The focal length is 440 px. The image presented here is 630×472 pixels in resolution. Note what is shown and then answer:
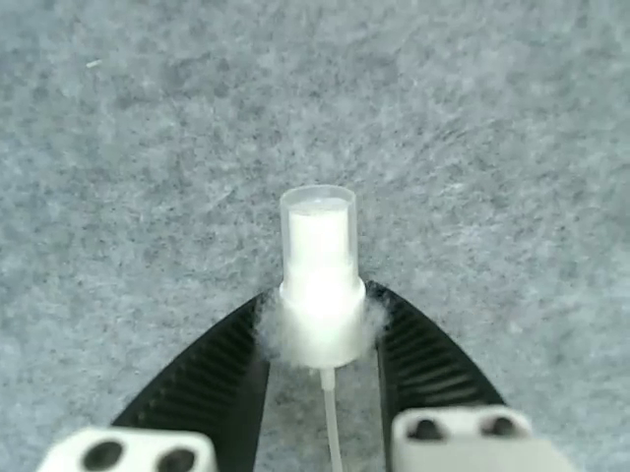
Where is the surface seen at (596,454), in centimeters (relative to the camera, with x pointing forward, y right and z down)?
(14.8, 9.4, 7.4)

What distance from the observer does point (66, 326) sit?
0.132 metres

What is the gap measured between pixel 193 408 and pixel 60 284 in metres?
0.065

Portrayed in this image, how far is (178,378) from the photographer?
0.094m

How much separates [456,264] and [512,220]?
0.059 ft

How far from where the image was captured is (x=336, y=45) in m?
0.099

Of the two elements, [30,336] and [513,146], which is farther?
[30,336]

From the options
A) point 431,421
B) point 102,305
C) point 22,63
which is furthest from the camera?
point 102,305

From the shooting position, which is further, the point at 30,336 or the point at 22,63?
the point at 30,336

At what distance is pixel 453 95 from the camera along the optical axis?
10.2 centimetres

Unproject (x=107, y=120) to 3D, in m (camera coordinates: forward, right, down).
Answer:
(0.107, -0.049, -0.027)

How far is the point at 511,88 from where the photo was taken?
0.101 m

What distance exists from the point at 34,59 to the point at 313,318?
88 mm

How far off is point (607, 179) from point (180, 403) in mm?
111

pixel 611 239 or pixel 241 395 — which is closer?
pixel 241 395

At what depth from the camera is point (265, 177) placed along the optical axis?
112 mm

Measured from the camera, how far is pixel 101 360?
0.449 feet

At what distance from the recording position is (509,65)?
99 millimetres

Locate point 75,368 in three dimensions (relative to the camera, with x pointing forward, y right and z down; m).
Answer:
(0.138, -0.074, 0.042)

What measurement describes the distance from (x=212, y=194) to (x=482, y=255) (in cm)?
7.3

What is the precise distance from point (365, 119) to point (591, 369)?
0.102 meters

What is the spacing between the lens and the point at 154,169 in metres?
0.112

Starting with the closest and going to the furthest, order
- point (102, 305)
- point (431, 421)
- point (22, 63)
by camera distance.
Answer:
point (431, 421) < point (22, 63) < point (102, 305)
